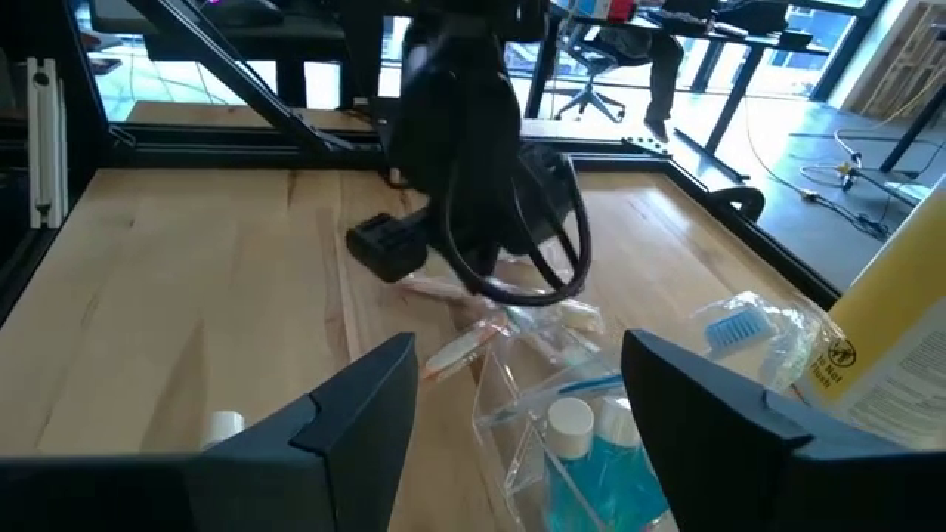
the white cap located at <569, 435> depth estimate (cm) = 22.9
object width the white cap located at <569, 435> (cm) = 2.1
